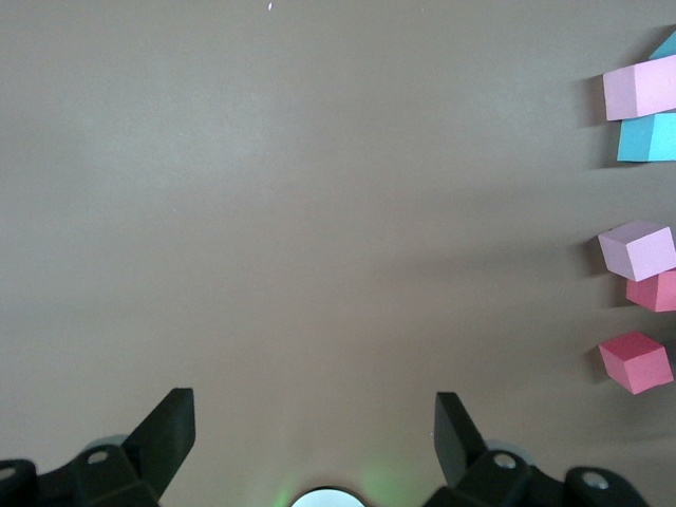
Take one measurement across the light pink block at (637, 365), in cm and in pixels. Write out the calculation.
Actual size ≈ 8.3 cm
Opposite edges: (627, 334), (645, 389)
Size in pixels = √((645 − 627)² + (389 − 334)²) = 58 px
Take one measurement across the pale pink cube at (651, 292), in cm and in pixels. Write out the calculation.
Actual size ≈ 4.7 cm
Opposite edges: (651, 277), (651, 310)
Size in pixels = 310 − 277 = 33 px
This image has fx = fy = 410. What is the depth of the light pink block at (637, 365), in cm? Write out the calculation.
Distance from the camera = focal length × actual size / size in pixels = 410 × 8.3 / 58 = 58.7 cm
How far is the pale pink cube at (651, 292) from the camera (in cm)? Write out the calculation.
Distance from the camera = focal length × actual size / size in pixels = 410 × 4.7 / 33 = 58.4 cm
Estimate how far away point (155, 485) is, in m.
0.123
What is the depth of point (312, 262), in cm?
61.4
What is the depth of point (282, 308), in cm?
63.1
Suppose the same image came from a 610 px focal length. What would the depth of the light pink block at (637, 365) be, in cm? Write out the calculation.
Distance from the camera = focal length × actual size / size in pixels = 610 × 8.3 / 58 = 87.3 cm
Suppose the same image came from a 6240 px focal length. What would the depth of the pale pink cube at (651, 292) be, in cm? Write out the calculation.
Distance from the camera = focal length × actual size / size in pixels = 6240 × 4.7 / 33 = 888.7 cm
